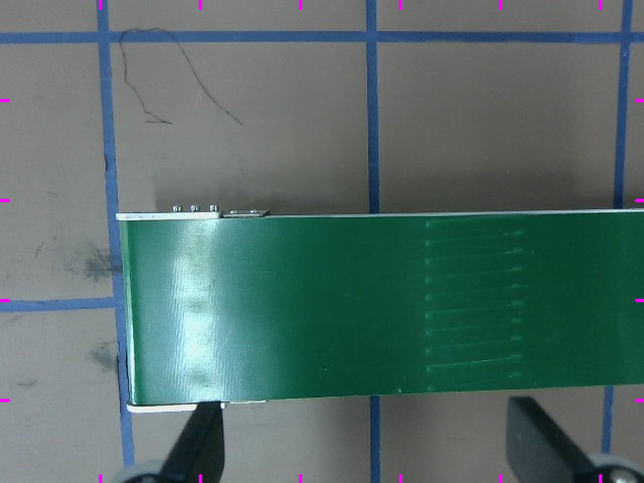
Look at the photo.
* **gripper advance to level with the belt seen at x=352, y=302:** 0.22 metres
